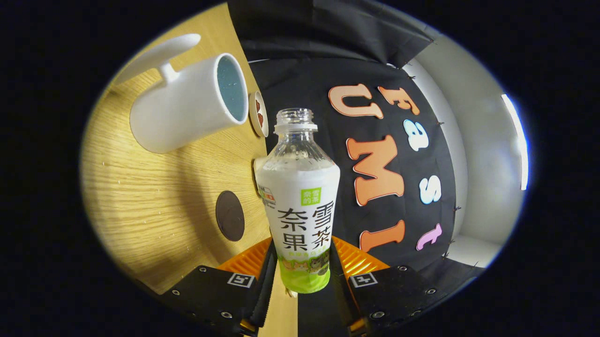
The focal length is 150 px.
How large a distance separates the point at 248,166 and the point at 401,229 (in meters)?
0.800

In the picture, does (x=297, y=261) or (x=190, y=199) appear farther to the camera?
(x=190, y=199)

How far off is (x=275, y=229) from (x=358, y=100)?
0.893 meters

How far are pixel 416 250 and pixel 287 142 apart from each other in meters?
1.072

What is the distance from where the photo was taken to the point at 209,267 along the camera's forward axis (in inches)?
2.63

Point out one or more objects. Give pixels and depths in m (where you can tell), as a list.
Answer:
- dark round coaster (230, 215): 0.212 m
- wooden table (154, 201)
- white cup (187, 105)
- bottle (300, 196): 0.085 m
- small white dish (258, 113)
- black cloth wall (290, 65): 0.756 m

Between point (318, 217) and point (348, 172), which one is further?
point (348, 172)

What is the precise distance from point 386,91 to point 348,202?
2.896 feet

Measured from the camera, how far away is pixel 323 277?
117 mm

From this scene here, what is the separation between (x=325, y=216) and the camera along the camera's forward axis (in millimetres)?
97

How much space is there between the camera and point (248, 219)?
0.277m

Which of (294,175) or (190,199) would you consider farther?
(190,199)

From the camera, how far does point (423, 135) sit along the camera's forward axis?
0.769 m

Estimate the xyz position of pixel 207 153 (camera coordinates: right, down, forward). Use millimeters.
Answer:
(-134, -34, 184)

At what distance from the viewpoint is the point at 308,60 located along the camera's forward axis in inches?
30.44

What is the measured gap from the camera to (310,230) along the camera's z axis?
0.096m

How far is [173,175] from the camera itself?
116 millimetres

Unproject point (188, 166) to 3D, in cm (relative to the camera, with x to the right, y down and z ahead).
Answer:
(-13.4, -1.0, 14.2)
